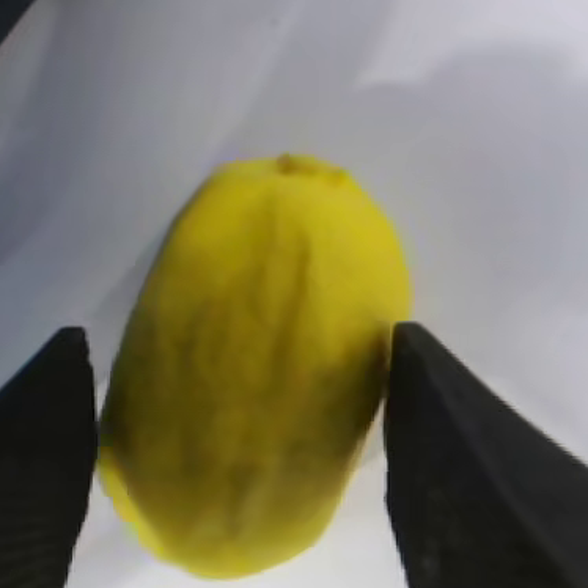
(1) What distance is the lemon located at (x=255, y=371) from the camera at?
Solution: Estimated at 10.8 centimeters.
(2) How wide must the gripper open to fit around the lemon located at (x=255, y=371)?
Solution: About 4.1 centimeters, judging by the image.
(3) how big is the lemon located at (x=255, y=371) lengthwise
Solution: That's around 6.6 centimeters.
